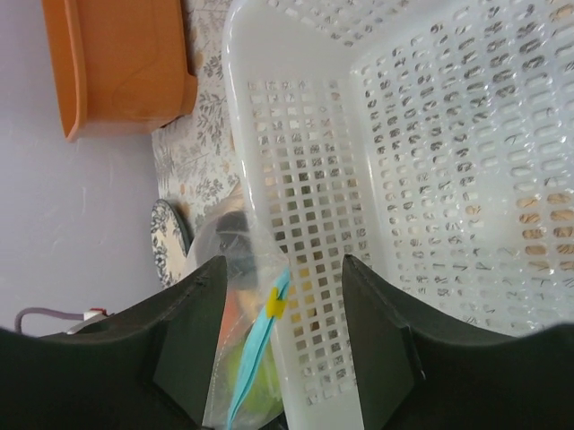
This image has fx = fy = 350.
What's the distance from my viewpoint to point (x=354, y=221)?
roughly 28.9 centimetres
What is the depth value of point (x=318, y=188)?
roughly 28.2 centimetres
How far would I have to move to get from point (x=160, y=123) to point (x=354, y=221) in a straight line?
roughly 43.7 centimetres
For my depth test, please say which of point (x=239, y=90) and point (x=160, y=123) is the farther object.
point (x=160, y=123)
